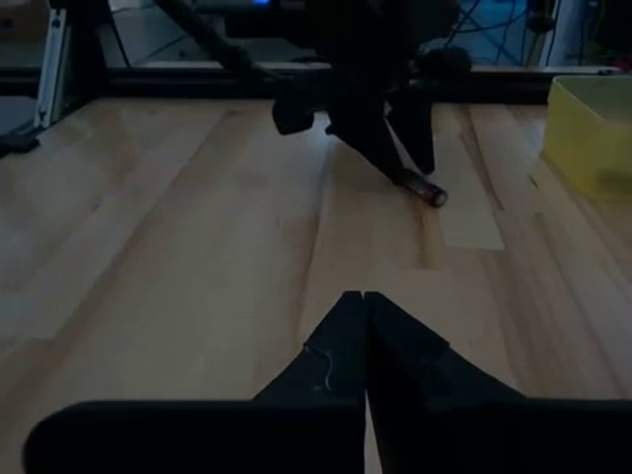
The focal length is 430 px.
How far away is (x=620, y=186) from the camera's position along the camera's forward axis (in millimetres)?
335

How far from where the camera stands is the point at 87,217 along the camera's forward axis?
33.9 cm

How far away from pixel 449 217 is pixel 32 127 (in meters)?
0.470

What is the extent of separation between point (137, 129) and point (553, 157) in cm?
43.7

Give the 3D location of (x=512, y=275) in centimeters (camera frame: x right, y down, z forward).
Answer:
(12.6, 2.5, 27.3)

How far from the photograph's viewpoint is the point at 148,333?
0.791ft

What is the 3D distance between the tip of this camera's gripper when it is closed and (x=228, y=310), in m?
0.161

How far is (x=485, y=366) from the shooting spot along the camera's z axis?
8.57 inches

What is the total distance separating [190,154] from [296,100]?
0.147 meters

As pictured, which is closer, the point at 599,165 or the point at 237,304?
the point at 237,304

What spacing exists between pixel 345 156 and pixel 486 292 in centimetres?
20.8

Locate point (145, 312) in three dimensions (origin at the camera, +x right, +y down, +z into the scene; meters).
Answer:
(-0.102, 0.045, 0.254)

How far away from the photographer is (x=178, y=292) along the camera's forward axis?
268 millimetres

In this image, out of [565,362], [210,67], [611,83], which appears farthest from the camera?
[210,67]

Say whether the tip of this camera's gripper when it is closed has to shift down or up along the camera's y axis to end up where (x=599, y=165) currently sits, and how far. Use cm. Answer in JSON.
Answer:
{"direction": "up", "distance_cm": 7.5}

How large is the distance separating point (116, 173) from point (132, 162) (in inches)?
0.90

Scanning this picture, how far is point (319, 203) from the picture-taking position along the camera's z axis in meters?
0.349

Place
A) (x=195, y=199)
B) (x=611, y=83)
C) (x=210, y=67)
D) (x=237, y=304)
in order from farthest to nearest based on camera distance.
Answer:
(x=210, y=67) → (x=611, y=83) → (x=195, y=199) → (x=237, y=304)

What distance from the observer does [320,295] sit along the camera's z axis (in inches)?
10.37

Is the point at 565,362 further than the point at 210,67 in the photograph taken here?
No

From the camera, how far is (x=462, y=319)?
0.245 meters

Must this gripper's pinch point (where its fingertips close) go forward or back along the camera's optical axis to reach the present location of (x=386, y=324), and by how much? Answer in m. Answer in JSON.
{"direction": "back", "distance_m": 0.024}

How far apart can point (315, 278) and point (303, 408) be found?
24.2 centimetres

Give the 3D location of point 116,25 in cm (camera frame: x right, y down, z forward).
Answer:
(-29.0, -30.7, 62.0)

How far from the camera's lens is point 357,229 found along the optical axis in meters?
0.319

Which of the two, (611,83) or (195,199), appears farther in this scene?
(611,83)

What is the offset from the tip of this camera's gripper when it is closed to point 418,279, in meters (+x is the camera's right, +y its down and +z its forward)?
(0.054, 0.008, 0.164)
